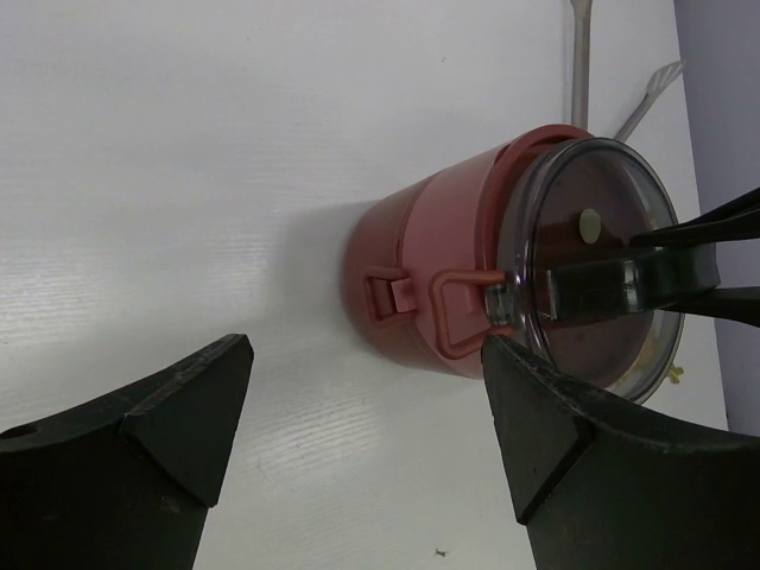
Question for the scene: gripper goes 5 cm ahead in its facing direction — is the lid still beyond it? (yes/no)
Yes.
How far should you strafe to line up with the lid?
10.7 cm right.
